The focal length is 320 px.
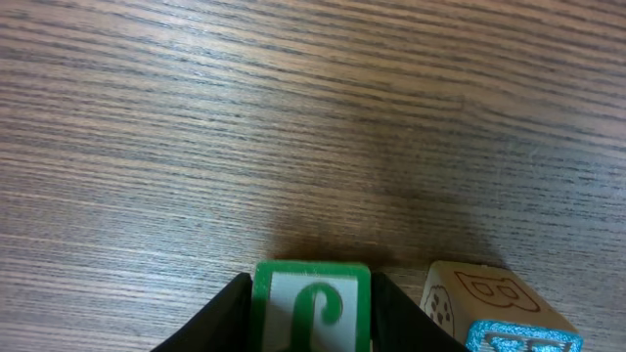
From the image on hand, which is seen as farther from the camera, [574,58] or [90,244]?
[90,244]

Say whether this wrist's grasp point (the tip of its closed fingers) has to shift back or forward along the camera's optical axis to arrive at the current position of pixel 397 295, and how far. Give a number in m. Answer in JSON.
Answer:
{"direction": "back", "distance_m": 0.020}

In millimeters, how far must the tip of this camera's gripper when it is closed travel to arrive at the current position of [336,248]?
19

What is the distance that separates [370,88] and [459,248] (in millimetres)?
62

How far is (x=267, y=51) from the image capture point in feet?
0.31

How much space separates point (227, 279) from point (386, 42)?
0.09 m

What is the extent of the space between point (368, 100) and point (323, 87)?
0.047ft

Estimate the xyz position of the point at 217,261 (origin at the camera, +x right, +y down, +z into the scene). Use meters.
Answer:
(-0.034, 0.030, 0.112)

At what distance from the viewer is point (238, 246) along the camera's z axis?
0.361ft

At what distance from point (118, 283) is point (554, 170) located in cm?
15.4

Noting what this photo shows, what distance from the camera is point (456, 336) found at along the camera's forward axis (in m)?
0.09

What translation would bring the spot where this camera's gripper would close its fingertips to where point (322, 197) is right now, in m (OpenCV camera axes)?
(0.004, -0.027, 0.009)

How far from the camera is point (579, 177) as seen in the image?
0.328ft

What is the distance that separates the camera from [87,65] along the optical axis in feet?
0.32

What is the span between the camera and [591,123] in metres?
0.10

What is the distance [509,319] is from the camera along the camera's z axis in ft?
0.26

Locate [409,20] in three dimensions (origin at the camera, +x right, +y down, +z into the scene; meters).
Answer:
(0.028, -0.045, 0.091)

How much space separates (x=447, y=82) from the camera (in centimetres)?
9.4

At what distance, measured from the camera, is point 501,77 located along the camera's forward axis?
0.307 feet

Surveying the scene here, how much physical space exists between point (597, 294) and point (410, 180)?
0.08 meters

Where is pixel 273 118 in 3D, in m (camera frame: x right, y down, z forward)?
(-0.012, -0.018, 0.099)

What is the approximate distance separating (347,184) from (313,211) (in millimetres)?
15

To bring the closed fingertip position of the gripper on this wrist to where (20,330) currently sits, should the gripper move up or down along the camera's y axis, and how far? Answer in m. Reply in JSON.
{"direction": "down", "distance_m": 0.026}
